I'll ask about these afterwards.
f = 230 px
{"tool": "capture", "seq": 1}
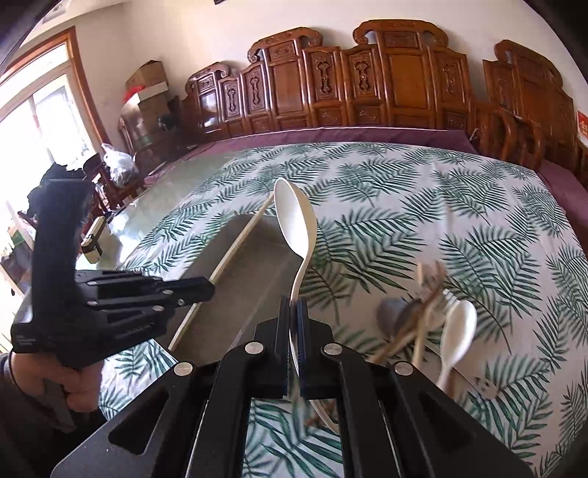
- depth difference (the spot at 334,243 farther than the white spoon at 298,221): 5.8 in.
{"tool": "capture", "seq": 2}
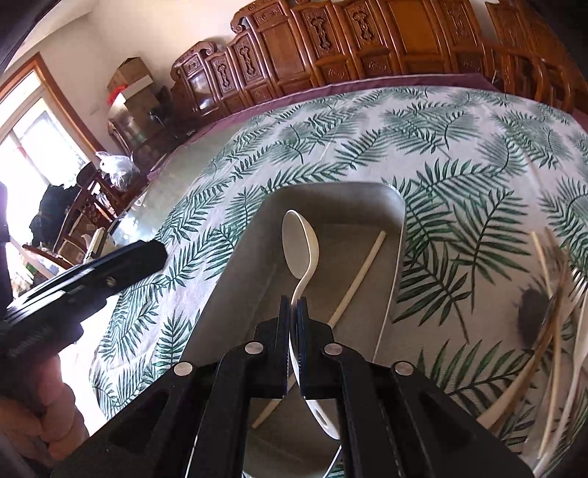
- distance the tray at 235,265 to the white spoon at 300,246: 2.1 in.
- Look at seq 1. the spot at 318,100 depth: 42.4 in.
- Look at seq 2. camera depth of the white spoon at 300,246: 6.3 in.
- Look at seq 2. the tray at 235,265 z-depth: 6.8 in.
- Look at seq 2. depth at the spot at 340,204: 7.3 in.
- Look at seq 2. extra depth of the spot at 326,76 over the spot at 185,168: 13.3 in.
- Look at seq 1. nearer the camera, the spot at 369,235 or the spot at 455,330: The spot at 455,330.
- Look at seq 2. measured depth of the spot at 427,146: 9.2 in.
